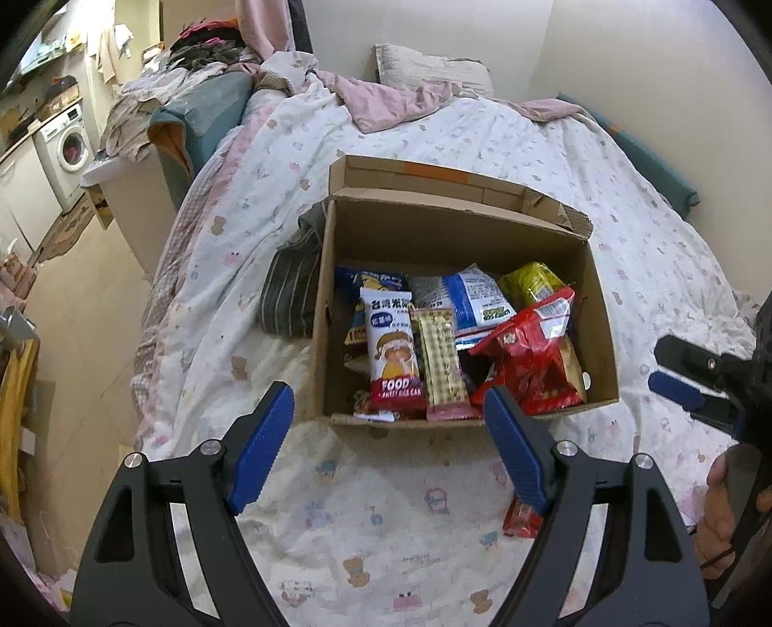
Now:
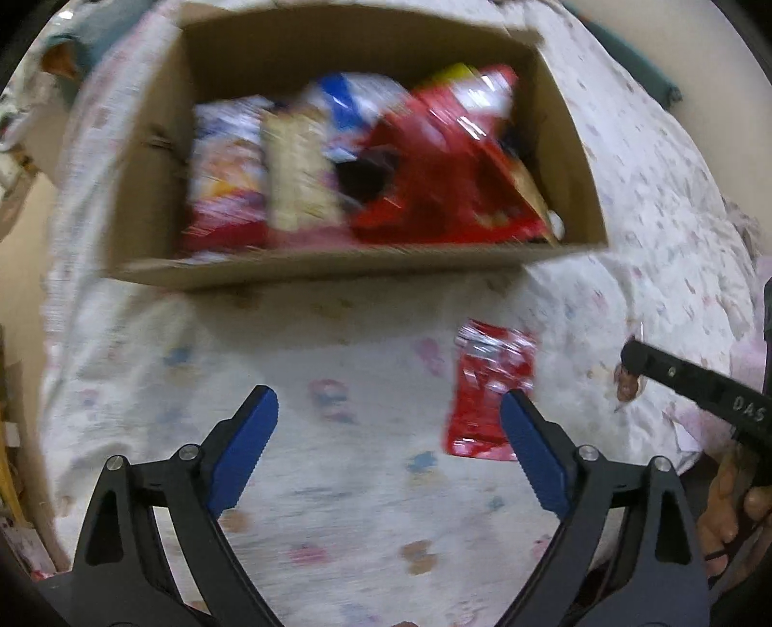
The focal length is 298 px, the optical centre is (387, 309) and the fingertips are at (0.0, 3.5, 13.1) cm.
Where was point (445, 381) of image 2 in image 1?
[508, 489]
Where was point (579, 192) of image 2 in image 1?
[604, 366]
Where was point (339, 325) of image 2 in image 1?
[444, 452]
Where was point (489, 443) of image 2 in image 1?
[531, 528]
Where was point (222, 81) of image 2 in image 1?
[355, 247]
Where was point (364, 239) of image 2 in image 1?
[478, 412]
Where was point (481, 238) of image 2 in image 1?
[542, 408]
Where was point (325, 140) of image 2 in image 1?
[452, 336]
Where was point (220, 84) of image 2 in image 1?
[353, 248]
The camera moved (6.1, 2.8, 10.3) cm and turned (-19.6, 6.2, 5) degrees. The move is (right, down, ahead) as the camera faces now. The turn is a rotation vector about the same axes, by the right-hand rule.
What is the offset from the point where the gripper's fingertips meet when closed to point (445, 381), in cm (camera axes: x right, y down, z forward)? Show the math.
Match in image 1: (508, 489)
Lens distortion: too large to triangulate
Depth by eye ≈ 18.8 cm
Right of the camera ≈ 3.8 cm
Down from the camera ≈ 4.7 cm
From the fingertips = (right, down, depth) − fingertips = (3.8, 4.7, 18.8) − (0.0, 3.5, 13.1) = (3.8, 1.2, 5.7) cm
Would the fingertips close on that exact spot? no
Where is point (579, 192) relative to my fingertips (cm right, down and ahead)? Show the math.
Match in image 1: (604, 366)
Lens distortion: too large to triangulate
Depth by eye ≈ 16.3 cm
Right of the camera ≈ 13.3 cm
Down from the camera ≈ -8.1 cm
From the fingertips = (right, down, depth) − fingertips = (13.3, -8.1, 16.3) − (0.0, 3.5, 13.1) = (13.3, -11.6, 3.2) cm
Would the fingertips close on that exact spot? no
